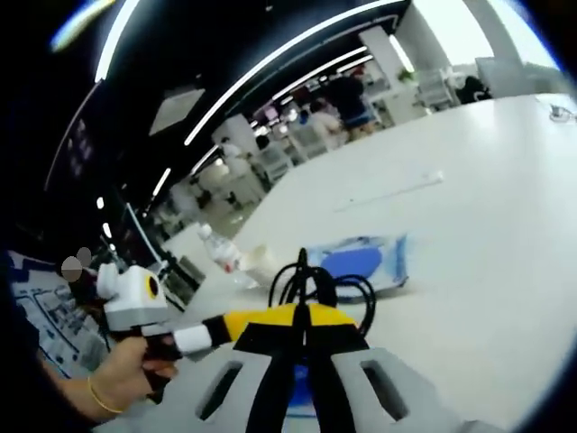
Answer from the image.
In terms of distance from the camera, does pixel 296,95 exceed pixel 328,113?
yes

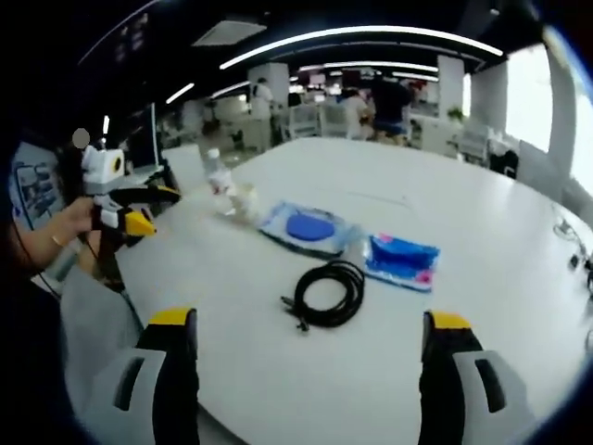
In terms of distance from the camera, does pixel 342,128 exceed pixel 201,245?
yes

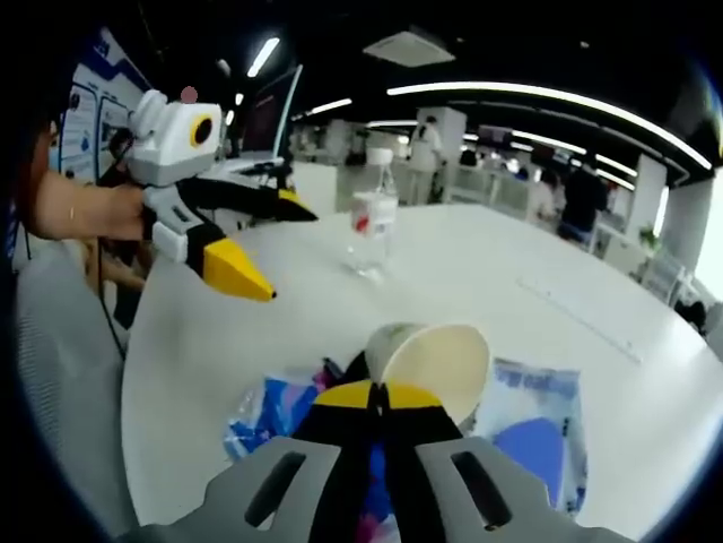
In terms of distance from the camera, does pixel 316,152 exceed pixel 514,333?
yes

